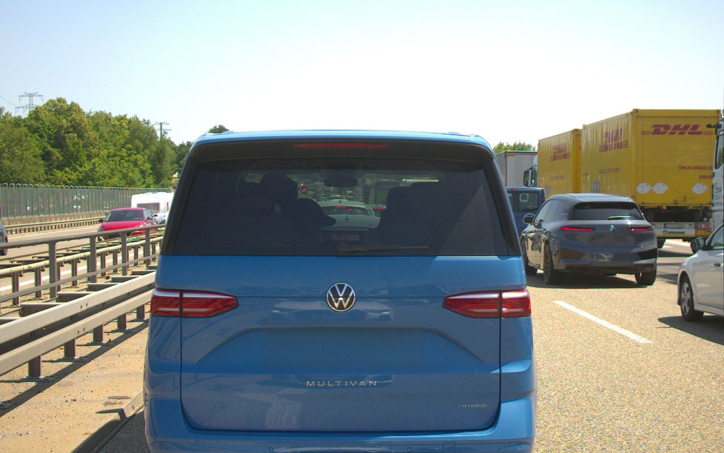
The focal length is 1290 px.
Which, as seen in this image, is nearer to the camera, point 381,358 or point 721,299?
point 381,358

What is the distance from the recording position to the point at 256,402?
5619 millimetres

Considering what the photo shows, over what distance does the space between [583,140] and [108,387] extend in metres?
36.1

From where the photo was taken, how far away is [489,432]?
223 inches

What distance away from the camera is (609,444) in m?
8.18

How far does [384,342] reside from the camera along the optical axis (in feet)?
18.7

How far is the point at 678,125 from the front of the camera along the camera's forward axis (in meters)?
35.6

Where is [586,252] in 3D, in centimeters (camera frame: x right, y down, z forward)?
(402, 54, 2285)

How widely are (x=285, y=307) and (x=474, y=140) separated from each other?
1.21 meters

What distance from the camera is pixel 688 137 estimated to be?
117 feet

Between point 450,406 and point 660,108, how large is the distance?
102 feet

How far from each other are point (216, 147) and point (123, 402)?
4041mm

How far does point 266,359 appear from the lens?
5.68 metres

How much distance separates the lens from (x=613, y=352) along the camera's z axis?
44.0 ft

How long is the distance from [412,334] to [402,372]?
179 millimetres

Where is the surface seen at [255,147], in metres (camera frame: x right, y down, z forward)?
(-0.46, -0.32, 5.67)

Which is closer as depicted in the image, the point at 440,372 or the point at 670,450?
the point at 440,372

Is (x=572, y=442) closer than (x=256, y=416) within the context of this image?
No

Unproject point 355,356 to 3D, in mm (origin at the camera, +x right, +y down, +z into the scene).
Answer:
(-17, 591, 5722)

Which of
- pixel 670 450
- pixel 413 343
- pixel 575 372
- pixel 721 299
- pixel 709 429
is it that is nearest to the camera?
pixel 413 343

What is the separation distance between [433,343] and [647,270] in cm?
1784

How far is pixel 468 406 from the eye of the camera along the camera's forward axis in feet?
18.5

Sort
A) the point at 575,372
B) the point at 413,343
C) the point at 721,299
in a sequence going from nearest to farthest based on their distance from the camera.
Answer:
the point at 413,343, the point at 575,372, the point at 721,299
